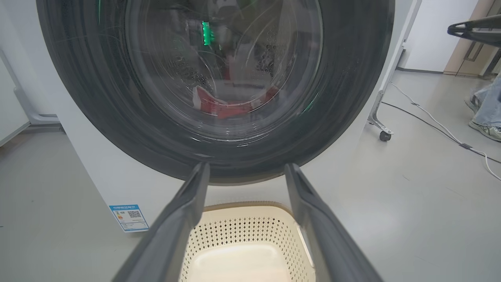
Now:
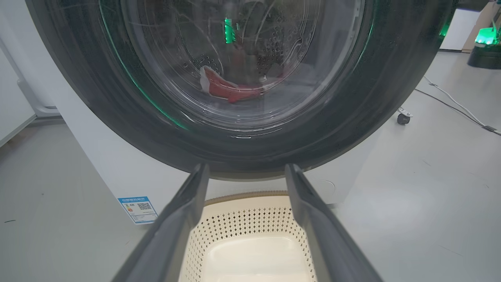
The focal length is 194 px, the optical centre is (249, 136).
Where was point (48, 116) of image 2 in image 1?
[41, 124]
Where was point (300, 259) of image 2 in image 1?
[282, 267]
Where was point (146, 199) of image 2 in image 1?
[136, 207]
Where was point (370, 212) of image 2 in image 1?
[350, 223]
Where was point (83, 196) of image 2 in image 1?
[74, 204]
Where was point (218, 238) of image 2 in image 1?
[205, 246]
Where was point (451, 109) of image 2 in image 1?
[430, 128]
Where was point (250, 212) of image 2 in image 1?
[236, 221]
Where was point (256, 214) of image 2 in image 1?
[242, 224]
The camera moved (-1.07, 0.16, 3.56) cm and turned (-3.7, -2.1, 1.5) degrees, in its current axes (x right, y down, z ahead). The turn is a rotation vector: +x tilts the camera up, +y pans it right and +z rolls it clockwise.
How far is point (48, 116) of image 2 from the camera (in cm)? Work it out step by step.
Match in image 1: (41, 124)
Lens distortion: too large to triangulate
Depth by eye: about 79.7 cm
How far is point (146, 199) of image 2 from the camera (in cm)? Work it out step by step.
Match in image 1: (136, 207)
Lens distortion: small
With the camera's turn undone = (136, 207) rotated by (3.7, 2.1, -1.5) degrees = (149, 195)
Disparity in y = 195 - 199 = -4 px, too small to triangulate
Depth by eye: about 41.1 cm
